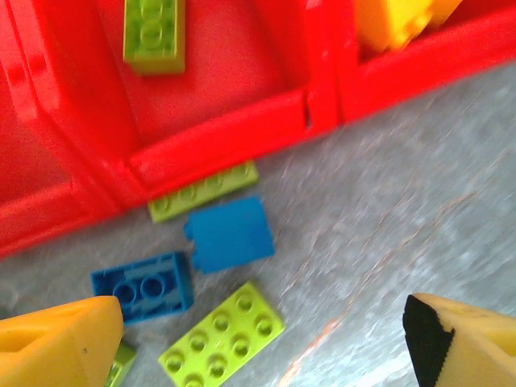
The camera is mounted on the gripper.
[INFO] the blue brick located at 153,288 ahead of fingertips along the gripper's axis: 6.5 centimeters.
[INFO] left/right shift for the lime green studded plastic brick located at 244,324: 0.7 centimeters left.
[INFO] Up/down (gripper camera) from the tool axis to the lime green studded plastic brick located at 244,324: Down.
[INFO] end effector approach distance the lime green studded plastic brick located at 244,324: 5.0 centimeters.
[INFO] the blue brick located at 153,288 L-R distance from jaws: 5.8 centimeters left.
